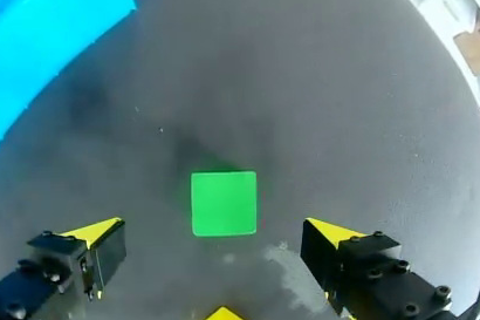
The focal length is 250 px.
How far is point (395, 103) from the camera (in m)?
0.15
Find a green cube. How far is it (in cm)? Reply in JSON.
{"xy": [224, 203], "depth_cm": 10.7}
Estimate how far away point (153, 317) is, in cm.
12.2
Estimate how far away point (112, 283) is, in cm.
12.4
